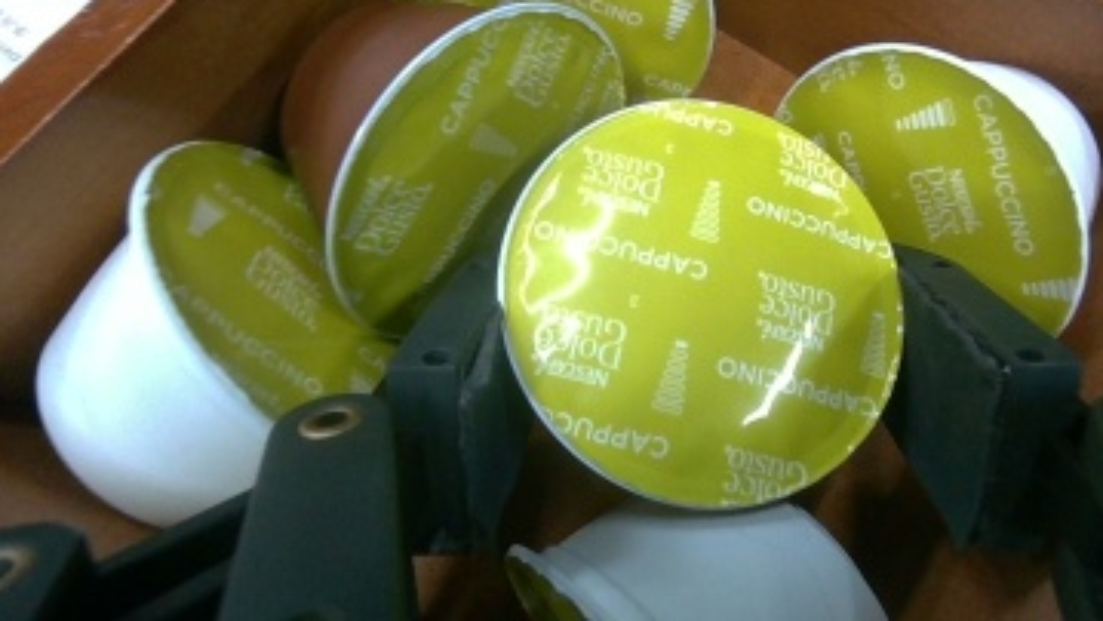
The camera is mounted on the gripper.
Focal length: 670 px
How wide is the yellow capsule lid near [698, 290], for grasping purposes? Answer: About 4.5 centimeters.
